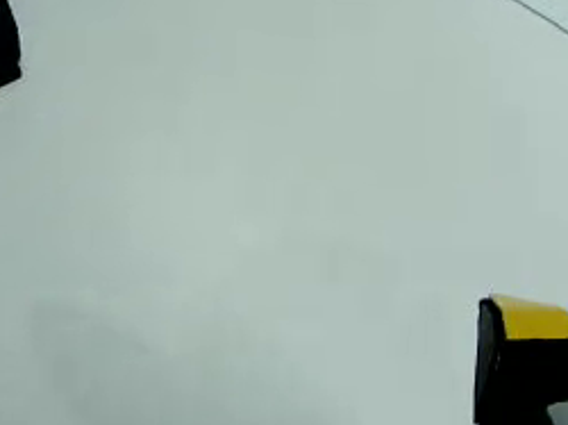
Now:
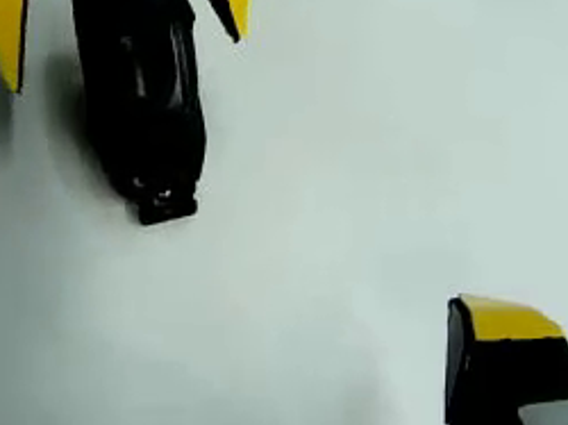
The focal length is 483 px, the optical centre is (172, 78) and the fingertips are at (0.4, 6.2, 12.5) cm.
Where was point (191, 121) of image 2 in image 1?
[7, 20]
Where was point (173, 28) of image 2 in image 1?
out of view
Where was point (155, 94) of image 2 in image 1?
out of view
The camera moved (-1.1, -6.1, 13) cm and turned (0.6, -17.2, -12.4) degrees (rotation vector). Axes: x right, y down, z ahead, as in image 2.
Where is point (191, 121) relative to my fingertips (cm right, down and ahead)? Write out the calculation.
Match in image 1: (7, 20)
Lens distortion: small
Corrected for the turn = (7, 20) rotated by (-0.6, 17.2, 12.4) degrees = (172, 11)
Disparity in y = 11 - 121 = -110 px
Pixels from centre = 11 - 78 = -67 px
Depth = (focal length × move down - pixels from centre × move ahead) / disparity = (483 × (-6.1) - (-67) × 13) / (-110) = (-2946.3 - (-871)) / (-110) = -2075.3 / (-110) = 18.9 cm
Right of the camera = (x - centre x) × depth / focal length = (191 - 172) × 18.9 / 483 = 0.7 cm
Down from the camera = (y - centre y) × depth / focal length = (121 - 78) × 18.9 / 483 = 1.7 cm
Offset = (right, down, depth) - fingertips = (0.7, 1.7, 18.9) - (0.4, 6.2, 12.5) = (0.3, -4.5, 6.4) cm
Is that point where the fingertips would close? no
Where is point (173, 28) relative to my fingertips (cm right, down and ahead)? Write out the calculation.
Match in image 1: out of view, so can't triangulate
Depth ≈ 17.8 cm
Right of the camera = (x - centre x) × depth / focal length = (173 - 172) × 17.8 / 483 = 0.0 cm
Down from the camera = (y - centre y) × depth / focal length = (28 - 78) × 17.8 / 483 = -1.8 cm
Offset = (right, down, depth) - fingertips = (0.0, -1.8, 17.8) - (0.4, 6.2, 12.5) = (-0.4, -8.0, 5.3) cm
Is that point where the fingertips would close? no
